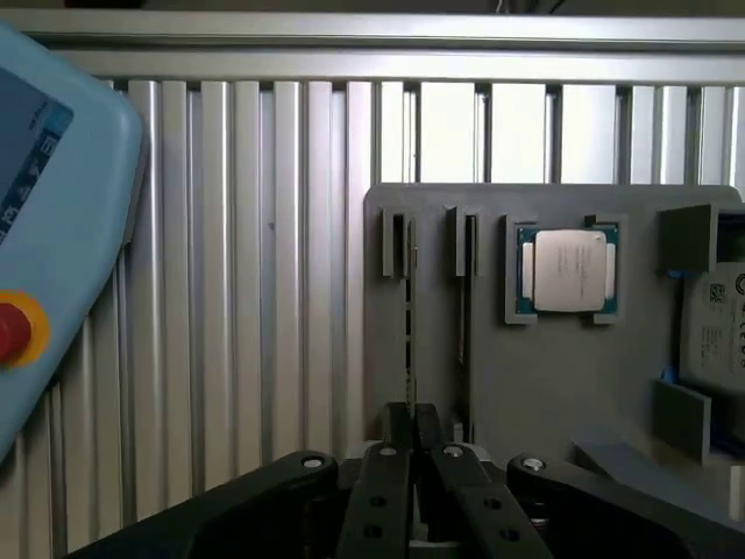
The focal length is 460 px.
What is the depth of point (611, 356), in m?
0.252
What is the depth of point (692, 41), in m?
0.253
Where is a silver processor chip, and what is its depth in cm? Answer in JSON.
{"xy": [570, 256], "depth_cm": 23.5}
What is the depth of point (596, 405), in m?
0.253
